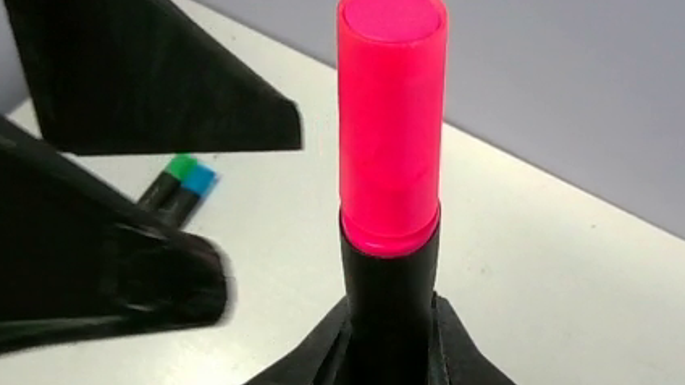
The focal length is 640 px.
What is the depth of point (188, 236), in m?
0.101
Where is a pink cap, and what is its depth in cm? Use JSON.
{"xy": [391, 25], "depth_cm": 8.0}
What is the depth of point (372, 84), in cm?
8.1
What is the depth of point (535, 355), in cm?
60.0
